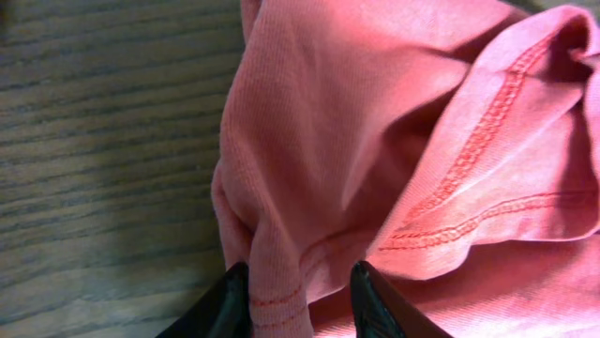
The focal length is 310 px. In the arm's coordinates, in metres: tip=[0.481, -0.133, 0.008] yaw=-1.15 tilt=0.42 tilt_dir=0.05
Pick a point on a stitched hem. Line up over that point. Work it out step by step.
Stitched hem: at (487, 131)
Spot straight below the gripper: (298, 277)
Error right in the image ≈ 0.056 m
Error up in the image ≈ 0.046 m
Image right, in the arm's axes = (cos(yaw), sin(yaw)) = (cos(-1.15), sin(-1.15)) = (0.408, -0.913)
Image up, in the arm's axes = (-sin(yaw), cos(yaw)) = (0.913, 0.408)
Move = error right × image right + error up × image up = 0.056 × (0.408, -0.913) + 0.046 × (0.913, 0.408) = (0.065, -0.032) m
Goal = tip + move = (0.481, -0.133) + (0.065, -0.032) = (0.546, -0.165) m
Distance to move = √(0.065² + (-0.032)²) = 0.072 m
Lined up already (within 0.02 m)? 0.072 ≥ 0.02, so no
